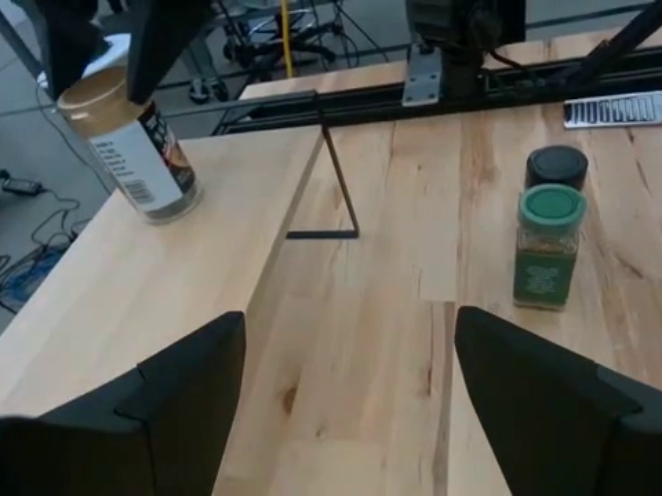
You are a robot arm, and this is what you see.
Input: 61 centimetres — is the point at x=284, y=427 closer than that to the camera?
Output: yep
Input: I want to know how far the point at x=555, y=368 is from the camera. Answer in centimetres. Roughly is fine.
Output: 7 centimetres
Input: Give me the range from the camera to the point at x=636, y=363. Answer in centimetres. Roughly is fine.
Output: 34 centimetres
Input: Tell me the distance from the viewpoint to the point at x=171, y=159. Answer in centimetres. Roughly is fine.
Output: 34 centimetres
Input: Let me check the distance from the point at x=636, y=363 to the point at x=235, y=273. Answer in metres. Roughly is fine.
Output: 0.31 metres
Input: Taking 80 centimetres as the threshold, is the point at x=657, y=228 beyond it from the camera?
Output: nope
